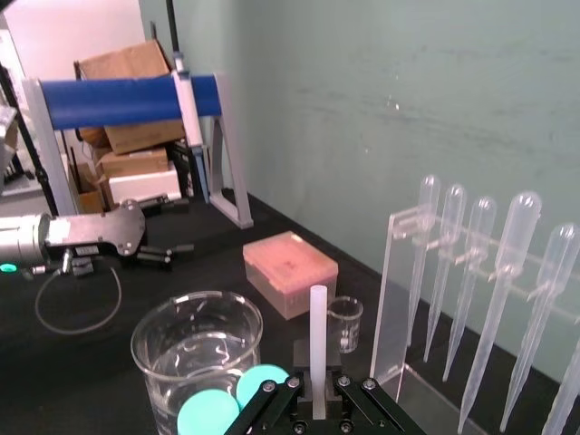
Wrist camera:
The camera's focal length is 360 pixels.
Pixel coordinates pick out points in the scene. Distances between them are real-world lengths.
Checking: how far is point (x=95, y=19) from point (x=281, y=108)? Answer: I'd say 177.3 centimetres.
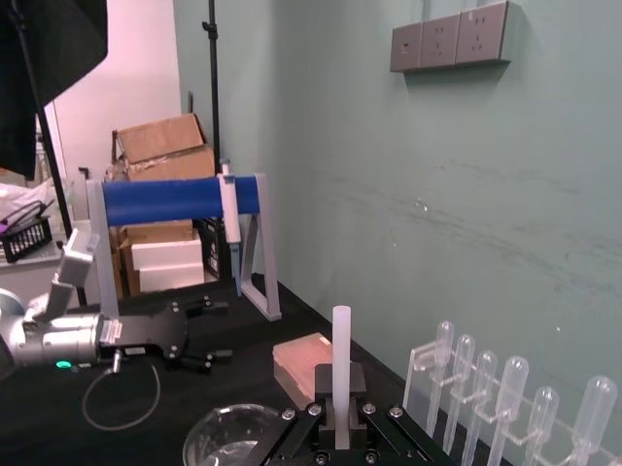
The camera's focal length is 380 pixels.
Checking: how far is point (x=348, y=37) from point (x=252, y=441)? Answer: I'd say 96.8 centimetres.
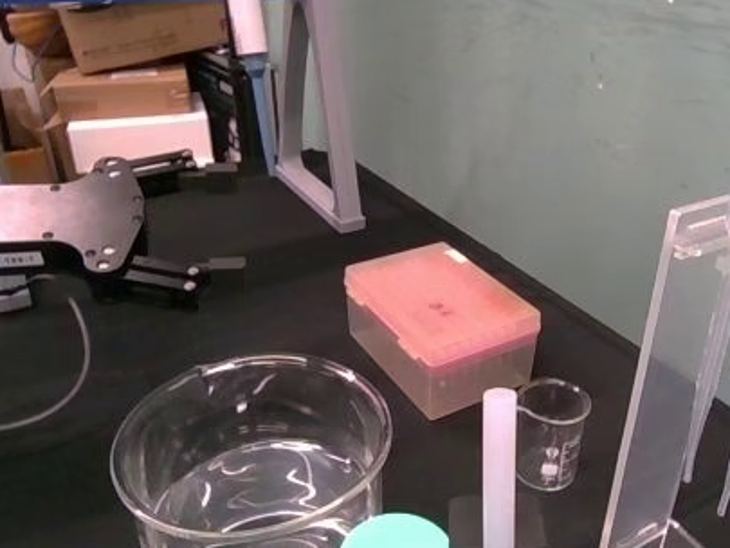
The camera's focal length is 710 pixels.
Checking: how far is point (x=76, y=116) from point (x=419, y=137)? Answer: I'd say 89.7 centimetres.
